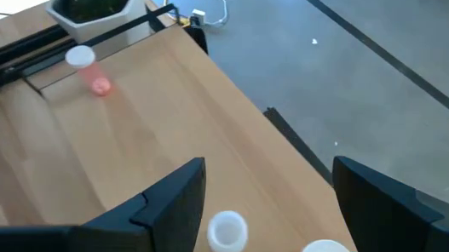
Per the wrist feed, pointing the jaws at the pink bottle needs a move up.
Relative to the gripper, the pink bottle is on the left.
